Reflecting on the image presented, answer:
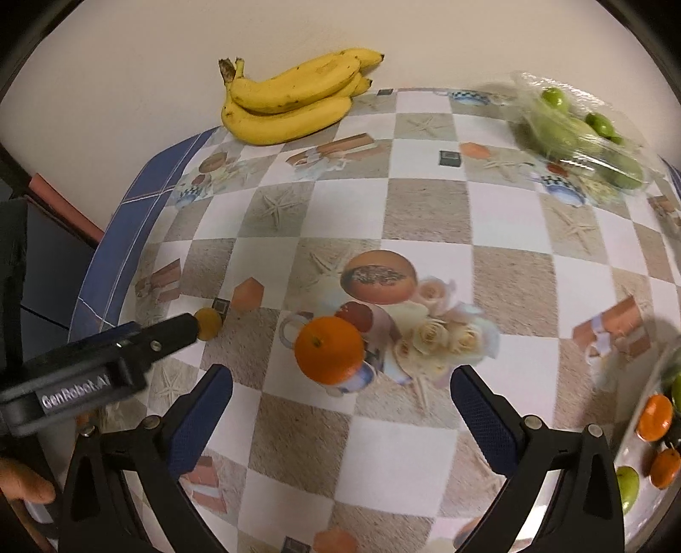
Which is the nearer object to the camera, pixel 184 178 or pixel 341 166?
pixel 341 166

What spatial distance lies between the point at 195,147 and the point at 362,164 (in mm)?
337

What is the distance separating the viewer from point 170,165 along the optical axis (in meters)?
0.368

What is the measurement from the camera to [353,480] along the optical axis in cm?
13.2

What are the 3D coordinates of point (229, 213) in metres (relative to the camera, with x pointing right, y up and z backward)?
(-0.114, 0.083, -0.246)

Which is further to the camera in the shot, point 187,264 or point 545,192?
point 187,264

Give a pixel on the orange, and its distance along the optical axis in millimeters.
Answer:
(330, 350), 136 millimeters

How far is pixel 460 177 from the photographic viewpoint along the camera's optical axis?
18.8 centimetres

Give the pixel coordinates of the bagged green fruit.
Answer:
[583, 128]

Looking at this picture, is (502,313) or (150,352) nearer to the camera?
(150,352)

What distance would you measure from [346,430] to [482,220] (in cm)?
17.4

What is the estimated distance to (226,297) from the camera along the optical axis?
8.19 inches

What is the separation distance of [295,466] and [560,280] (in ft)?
0.736

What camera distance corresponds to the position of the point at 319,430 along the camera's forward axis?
0.494ft

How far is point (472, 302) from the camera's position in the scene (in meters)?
0.153

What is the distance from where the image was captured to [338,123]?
0.265 meters

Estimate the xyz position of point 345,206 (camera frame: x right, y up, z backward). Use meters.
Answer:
(0.005, 0.071, -0.206)

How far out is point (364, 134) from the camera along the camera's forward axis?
241mm

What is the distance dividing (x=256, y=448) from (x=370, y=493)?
84 millimetres
